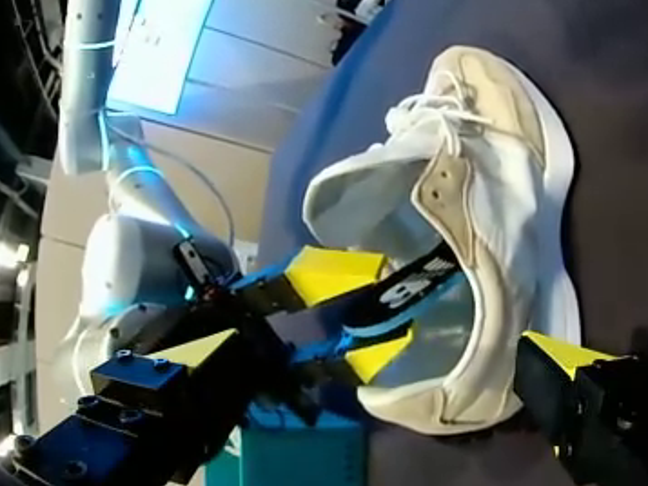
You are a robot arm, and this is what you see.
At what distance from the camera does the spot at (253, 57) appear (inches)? 93.5
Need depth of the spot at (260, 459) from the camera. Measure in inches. 13.4
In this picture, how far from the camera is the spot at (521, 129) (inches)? 8.0
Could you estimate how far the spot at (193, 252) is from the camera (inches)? 8.0
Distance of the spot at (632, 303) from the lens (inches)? 6.3
